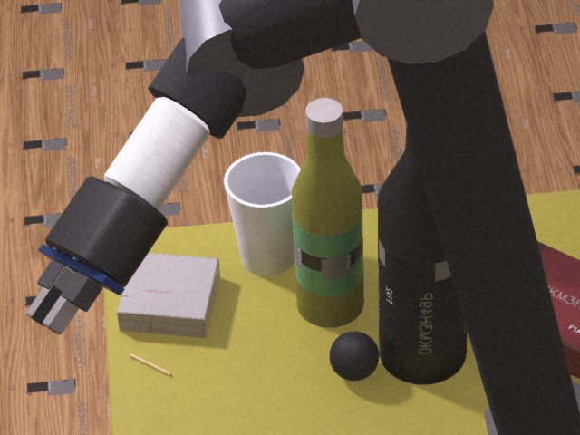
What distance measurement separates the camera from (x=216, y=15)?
153.0 centimetres

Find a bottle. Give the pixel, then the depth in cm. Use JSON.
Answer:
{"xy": [415, 283], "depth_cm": 182.1}

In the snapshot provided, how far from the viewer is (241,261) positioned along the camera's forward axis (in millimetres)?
2021

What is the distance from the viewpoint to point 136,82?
328.7 cm

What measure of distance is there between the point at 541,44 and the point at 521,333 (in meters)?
1.812

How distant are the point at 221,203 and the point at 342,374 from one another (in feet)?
4.006

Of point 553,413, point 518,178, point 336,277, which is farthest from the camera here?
point 336,277

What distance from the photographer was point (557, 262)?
1.956m

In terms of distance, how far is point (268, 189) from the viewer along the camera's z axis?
2.001m

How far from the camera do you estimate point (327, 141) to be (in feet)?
5.983

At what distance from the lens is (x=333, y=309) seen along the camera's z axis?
194.4 cm

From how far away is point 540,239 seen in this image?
202.8 centimetres

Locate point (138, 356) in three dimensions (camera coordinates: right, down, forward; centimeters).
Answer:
(-13.3, 12.2, 194.4)

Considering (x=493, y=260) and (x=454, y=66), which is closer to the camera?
(x=454, y=66)

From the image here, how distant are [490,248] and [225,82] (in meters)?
0.220

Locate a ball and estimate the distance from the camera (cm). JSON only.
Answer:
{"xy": [353, 355], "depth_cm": 188.6}

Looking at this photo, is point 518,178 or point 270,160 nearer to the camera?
point 518,178

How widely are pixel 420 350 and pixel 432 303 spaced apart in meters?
0.059

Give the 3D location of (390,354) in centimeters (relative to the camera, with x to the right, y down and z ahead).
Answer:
(8.6, 11.7, 190.3)
